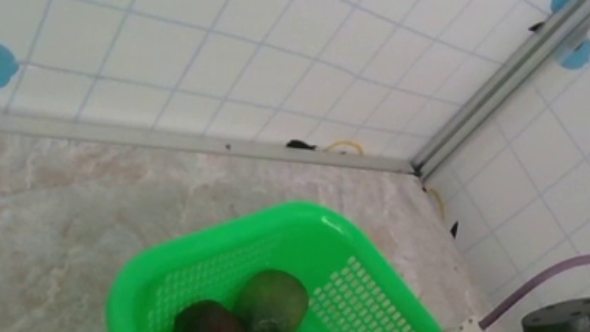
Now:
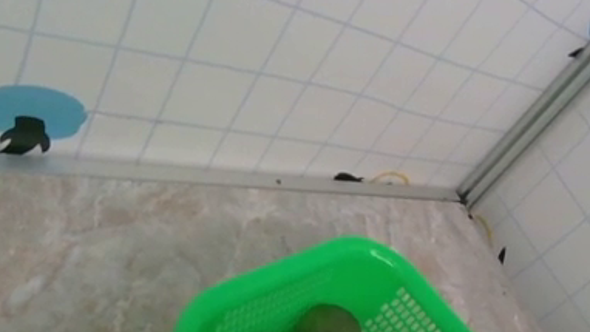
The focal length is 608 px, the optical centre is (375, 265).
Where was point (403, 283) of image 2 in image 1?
[354, 251]
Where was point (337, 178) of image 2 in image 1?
[289, 145]
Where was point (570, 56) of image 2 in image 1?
[530, 30]
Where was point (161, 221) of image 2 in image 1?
[101, 184]
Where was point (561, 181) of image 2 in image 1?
[516, 157]
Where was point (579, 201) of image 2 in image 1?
[533, 178]
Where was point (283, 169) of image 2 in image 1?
[233, 133]
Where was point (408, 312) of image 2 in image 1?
[358, 281]
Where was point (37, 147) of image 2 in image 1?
out of view
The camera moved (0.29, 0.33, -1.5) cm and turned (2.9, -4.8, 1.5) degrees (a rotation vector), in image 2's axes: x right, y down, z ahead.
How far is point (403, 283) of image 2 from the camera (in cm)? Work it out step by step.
In image 1: (354, 251)
Lens distortion: small
Corrected for the turn = (354, 251) rotated by (-2.9, 4.8, -1.5) degrees = (405, 282)
Parallax in x = 405 - 403 = 2 px, too small to triangulate
Depth ≈ 56.5 cm
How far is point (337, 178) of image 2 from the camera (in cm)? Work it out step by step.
In image 1: (289, 145)
Lens distortion: small
Corrected for the turn = (289, 145) rotated by (-2.9, 4.8, -1.5) degrees = (338, 179)
Parallax in x = 338 - 337 = 1 px, too small to triangulate
Depth ≈ 81.2 cm
